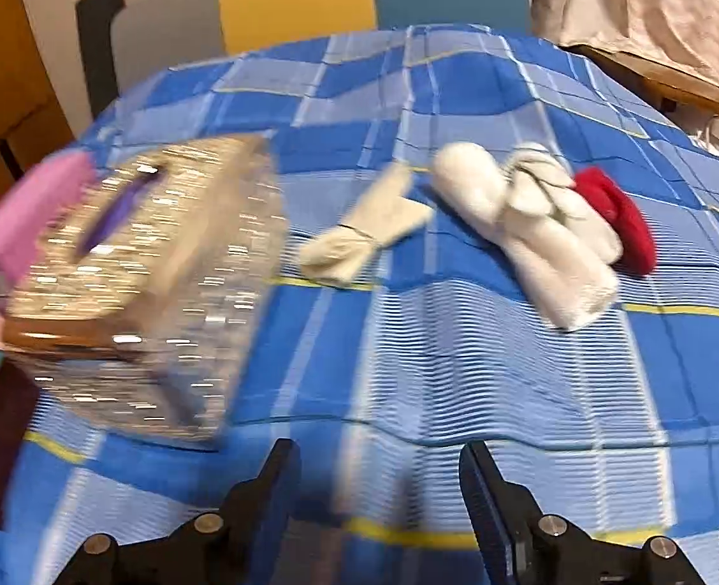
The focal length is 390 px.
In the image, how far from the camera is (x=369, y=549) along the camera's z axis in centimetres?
14.0

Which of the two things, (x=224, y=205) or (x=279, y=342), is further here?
(x=279, y=342)

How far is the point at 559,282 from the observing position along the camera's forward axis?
215mm

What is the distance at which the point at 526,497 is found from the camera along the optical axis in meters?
0.079

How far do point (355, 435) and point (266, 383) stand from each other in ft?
0.221

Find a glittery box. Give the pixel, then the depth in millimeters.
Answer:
[146, 288], 135 millimeters

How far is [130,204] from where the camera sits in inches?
7.13

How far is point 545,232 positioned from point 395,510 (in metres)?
0.185

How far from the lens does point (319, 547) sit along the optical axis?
0.458ft

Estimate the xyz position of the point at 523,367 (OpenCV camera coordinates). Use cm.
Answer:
(9.0, 3.9, 20.0)

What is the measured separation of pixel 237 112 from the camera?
1.891 feet

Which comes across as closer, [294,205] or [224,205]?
[224,205]

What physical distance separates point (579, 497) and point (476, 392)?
7.7cm

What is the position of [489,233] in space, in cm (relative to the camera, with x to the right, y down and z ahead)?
(9.2, -4.3, 26.8)

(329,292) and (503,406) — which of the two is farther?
(329,292)

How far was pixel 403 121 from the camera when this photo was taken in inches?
17.03

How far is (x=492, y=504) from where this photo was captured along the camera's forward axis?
0.258ft

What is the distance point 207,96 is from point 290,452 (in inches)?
26.95
